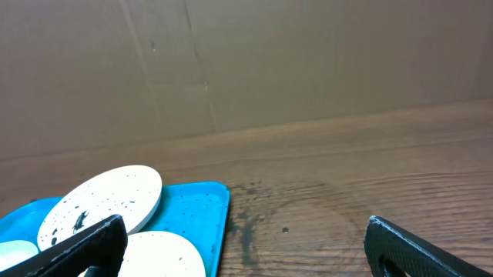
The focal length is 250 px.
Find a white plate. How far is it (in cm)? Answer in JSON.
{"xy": [122, 192], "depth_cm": 43.7}
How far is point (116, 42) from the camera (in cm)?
58.3
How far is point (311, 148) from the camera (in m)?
0.49
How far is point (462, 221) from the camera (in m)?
0.29
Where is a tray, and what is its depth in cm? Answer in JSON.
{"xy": [190, 215], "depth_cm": 37.6}
